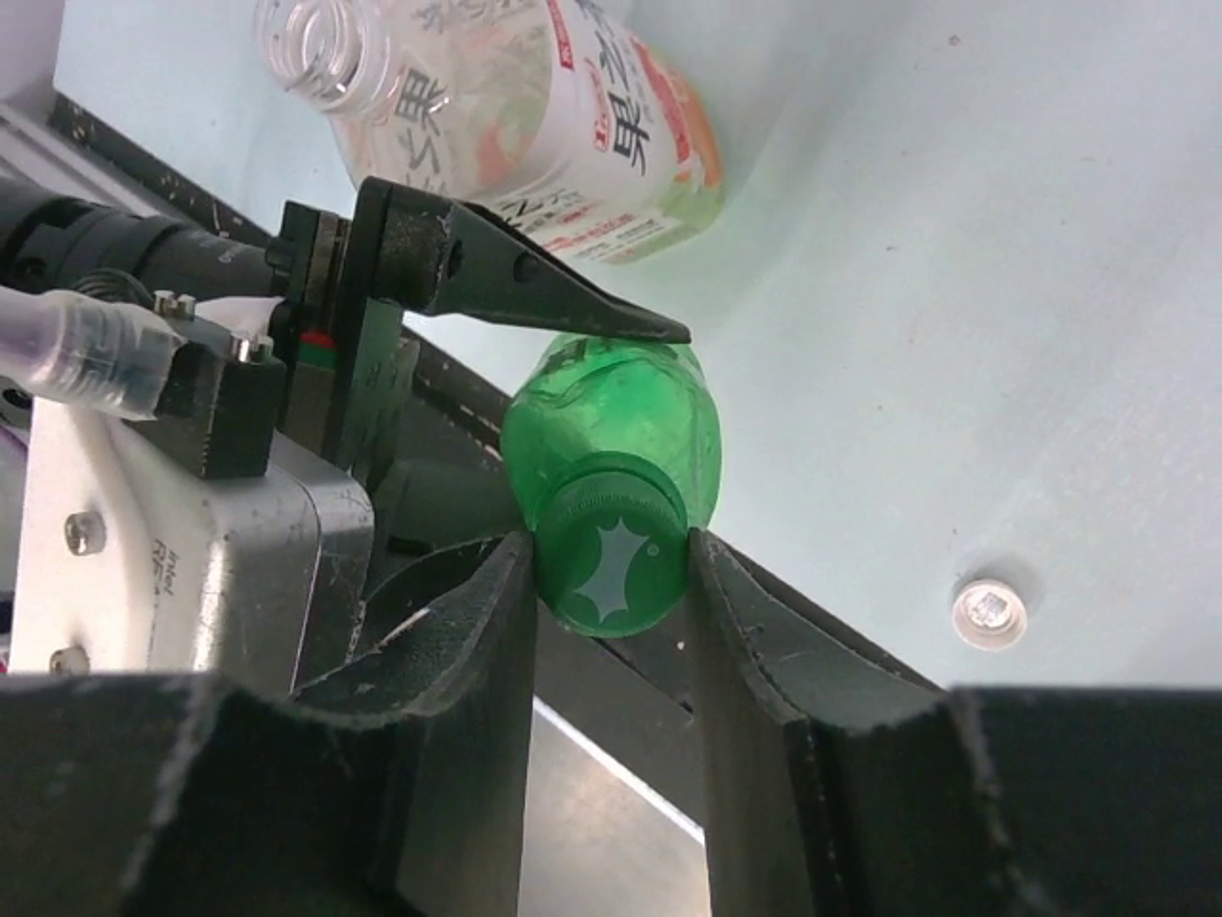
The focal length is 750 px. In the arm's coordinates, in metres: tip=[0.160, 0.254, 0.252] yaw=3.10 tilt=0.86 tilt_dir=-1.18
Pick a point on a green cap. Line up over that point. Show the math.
Green cap: pixel (608, 533)
Spot straight below the gripper: (613, 547)
Gap right in the image ≈ 0.003 m
Gap up in the image ≈ 0.005 m
Image right, in the arm's axes = (cos(yaw), sin(yaw)) = (cos(3.10), sin(3.10)) = (-0.999, 0.042)
Image up, in the arm's axes = (-sin(yaw), cos(yaw)) = (-0.042, -0.999)
Move = gap right × image right + gap up × image up = 0.003 × (-0.999, 0.042) + 0.005 × (-0.042, -0.999) = (-0.003, -0.005) m
Goal = tip + move = (0.160, 0.254) + (-0.003, -0.005) = (0.157, 0.249) m
Distance to move = √((-0.003)² + (-0.005)²) = 0.006 m
Lined up already (within 0.02 m)? 0.006 < 0.02, so yes
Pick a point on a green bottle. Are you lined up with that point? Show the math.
Green bottle: pixel (613, 430)
Spot straight below the gripper: (613, 547)
Gap right in the image ≈ -0.014 m
Gap up in the image ≈ 0.021 m
Image right, in the arm's axes = (cos(yaw), sin(yaw)) = (cos(3.10), sin(3.10)) = (-0.999, 0.042)
Image up, in the arm's axes = (-sin(yaw), cos(yaw)) = (-0.042, -0.999)
Move = gap right × image right + gap up × image up = -0.014 × (-0.999, 0.042) + 0.021 × (-0.042, -0.999) = (0.013, -0.022) m
Goal = tip + move = (0.160, 0.254) + (0.013, -0.022) = (0.173, 0.232) m
Distance to move = √(0.013² + (-0.022)²) = 0.026 m
Lined up (within 0.02 m)? 0.026 ≥ 0.02, so no
